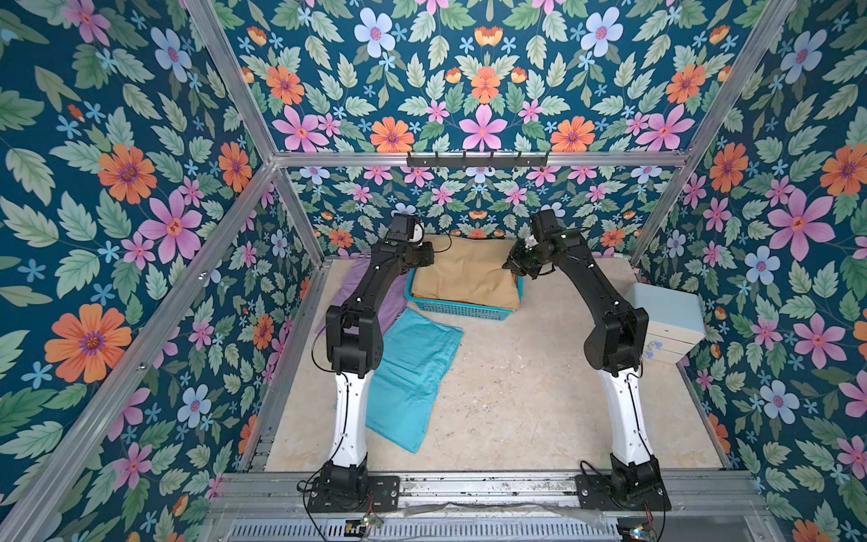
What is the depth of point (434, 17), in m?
0.708
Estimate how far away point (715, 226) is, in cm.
88.6
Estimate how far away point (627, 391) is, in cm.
64.5
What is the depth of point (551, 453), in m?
0.810
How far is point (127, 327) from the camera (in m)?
0.566
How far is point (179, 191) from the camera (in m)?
0.668
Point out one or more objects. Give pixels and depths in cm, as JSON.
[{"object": "white perforated front rail", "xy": [441, 530], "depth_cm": 71.3}]
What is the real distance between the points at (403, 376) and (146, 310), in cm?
55.6
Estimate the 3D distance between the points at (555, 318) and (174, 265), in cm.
97.9
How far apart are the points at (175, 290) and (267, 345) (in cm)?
38.1
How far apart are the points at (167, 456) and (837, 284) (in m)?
1.301
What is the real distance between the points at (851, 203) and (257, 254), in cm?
130.1
